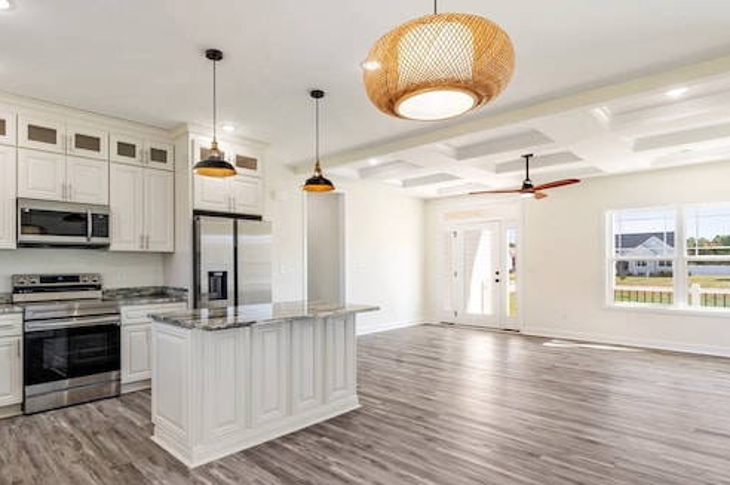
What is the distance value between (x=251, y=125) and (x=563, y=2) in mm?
3081

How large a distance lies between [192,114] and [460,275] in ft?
20.2

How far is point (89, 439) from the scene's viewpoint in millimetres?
2970

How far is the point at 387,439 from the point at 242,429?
105cm

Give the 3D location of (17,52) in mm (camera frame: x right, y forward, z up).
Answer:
(-2469, 2915, 1346)

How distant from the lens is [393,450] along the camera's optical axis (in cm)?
298

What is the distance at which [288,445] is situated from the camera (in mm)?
2996

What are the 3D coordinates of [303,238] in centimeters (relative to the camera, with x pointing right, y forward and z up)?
(-94, 647, 6)

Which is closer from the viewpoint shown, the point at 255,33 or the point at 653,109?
the point at 255,33

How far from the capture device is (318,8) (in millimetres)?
2581

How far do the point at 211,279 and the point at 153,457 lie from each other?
2.13 metres

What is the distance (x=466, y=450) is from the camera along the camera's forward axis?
9.93 feet

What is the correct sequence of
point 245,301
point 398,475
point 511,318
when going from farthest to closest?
point 511,318, point 245,301, point 398,475

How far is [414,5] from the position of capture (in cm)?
261

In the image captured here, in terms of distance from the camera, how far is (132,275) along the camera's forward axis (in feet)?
15.5

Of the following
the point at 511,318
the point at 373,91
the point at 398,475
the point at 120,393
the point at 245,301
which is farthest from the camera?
the point at 511,318

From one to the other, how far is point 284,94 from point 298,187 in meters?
2.78

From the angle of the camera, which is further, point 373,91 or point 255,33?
point 255,33

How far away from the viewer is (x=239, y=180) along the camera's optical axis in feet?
16.7

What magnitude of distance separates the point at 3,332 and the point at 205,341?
2049mm

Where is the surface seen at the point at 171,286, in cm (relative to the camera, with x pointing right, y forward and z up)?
(-225, 482, -52)

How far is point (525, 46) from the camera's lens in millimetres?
3142

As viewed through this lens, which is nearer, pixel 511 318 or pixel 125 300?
pixel 125 300
